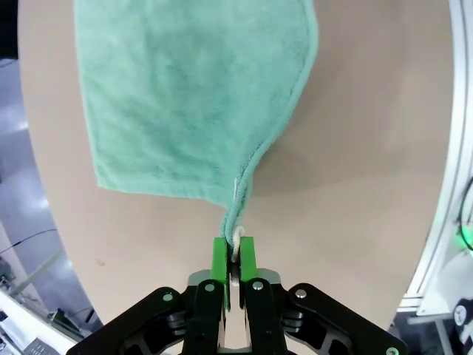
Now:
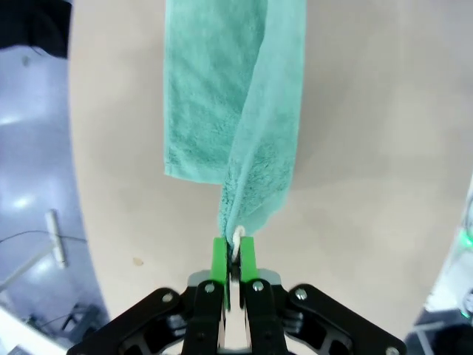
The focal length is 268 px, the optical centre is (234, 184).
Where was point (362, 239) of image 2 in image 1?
[293, 249]
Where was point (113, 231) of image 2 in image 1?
[76, 236]
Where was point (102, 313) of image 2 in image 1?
hidden
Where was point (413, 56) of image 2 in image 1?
[330, 28]
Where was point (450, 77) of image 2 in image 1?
[391, 46]
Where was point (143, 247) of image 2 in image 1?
[100, 249]
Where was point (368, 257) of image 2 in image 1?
[305, 267]
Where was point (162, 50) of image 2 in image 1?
[79, 74]
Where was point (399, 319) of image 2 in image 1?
hidden
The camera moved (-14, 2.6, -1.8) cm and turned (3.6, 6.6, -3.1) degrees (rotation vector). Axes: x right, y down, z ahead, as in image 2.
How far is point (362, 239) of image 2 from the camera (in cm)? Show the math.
In image 1: (293, 249)
Lens distortion: too large to triangulate
Depth by eye ~ 32.5 cm
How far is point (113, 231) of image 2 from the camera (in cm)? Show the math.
In image 1: (76, 236)
Lens distortion: too large to triangulate
Depth by eye ~ 39.3 cm
